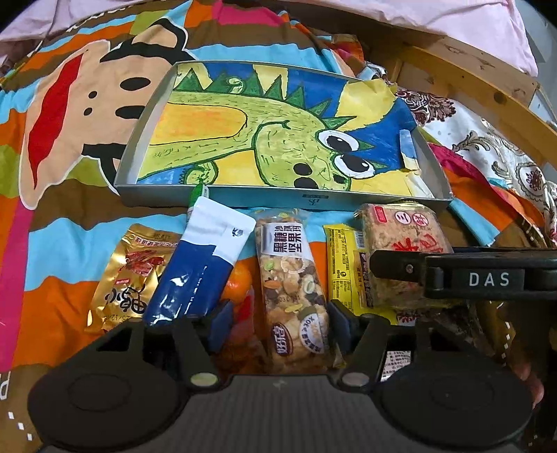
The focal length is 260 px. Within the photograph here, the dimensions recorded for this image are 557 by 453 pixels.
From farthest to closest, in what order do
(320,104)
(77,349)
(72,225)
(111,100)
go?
(320,104) > (111,100) > (72,225) > (77,349)

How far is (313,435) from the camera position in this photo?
41 millimetres

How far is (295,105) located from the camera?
32.9 centimetres

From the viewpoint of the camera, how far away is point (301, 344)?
5.05 inches

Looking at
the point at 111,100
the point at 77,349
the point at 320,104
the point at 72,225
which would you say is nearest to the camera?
the point at 77,349

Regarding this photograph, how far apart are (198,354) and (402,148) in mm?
343

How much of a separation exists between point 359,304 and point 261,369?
0.081m

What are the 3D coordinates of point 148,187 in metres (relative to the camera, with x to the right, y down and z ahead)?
(-0.114, -0.047, 0.199)

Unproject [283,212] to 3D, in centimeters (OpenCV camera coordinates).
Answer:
(0.3, -2.5, 21.5)

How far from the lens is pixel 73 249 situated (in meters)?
0.158

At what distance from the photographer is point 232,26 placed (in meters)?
0.330

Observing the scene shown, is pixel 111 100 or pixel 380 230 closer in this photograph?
pixel 380 230

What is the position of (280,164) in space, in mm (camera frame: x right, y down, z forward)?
(0, -82, 268)

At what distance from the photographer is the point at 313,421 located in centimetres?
4.5

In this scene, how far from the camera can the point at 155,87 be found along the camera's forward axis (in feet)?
0.953

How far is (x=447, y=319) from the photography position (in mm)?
166

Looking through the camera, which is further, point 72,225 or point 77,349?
point 72,225

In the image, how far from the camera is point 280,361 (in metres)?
0.125

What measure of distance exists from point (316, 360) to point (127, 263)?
0.485 feet

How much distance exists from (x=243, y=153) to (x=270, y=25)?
12.40 inches

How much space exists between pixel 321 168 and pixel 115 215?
0.218 meters

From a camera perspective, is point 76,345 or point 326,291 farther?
point 326,291

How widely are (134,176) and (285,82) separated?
10.36 inches
